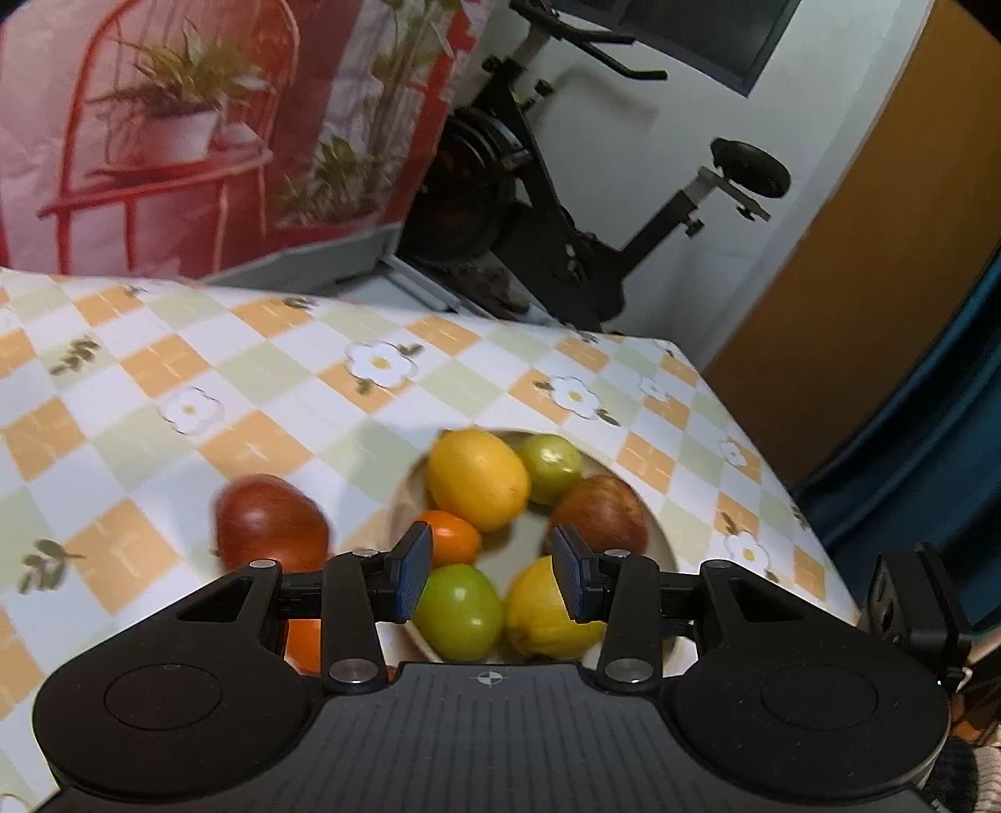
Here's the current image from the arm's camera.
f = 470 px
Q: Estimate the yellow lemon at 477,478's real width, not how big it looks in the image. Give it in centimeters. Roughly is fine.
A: Roughly 6 centimeters
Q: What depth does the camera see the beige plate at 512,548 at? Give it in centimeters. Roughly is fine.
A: Roughly 29 centimeters
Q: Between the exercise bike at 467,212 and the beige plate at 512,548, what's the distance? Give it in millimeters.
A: Roughly 1149 millimeters
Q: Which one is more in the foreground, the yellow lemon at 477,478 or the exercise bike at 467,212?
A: The yellow lemon
